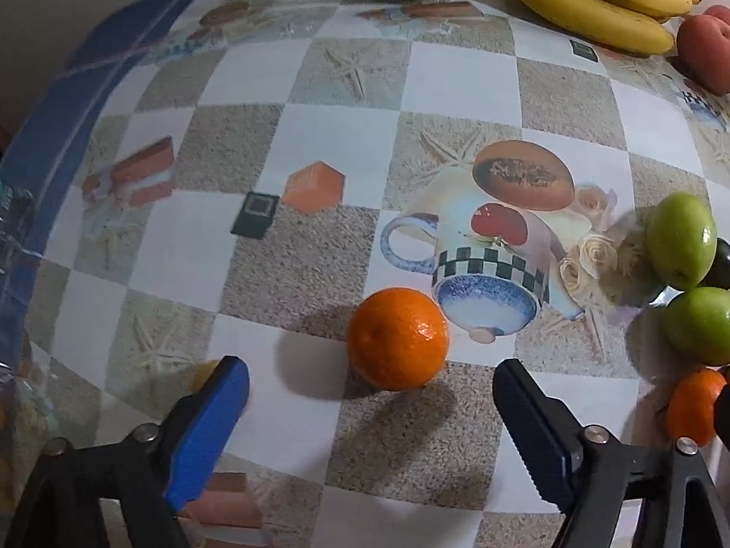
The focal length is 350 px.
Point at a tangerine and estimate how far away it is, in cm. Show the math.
Position in the image: (398, 339)
Edges: (346, 339), (449, 339)
Apparent size = 449 - 346 = 103 px
Real size ≈ 3.5 cm
Distance = focal length × real size / apparent size = 350 × 3.5 / 103 = 11.9 cm
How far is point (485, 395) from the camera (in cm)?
13.1
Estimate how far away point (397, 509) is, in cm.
11.9
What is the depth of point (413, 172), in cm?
16.7
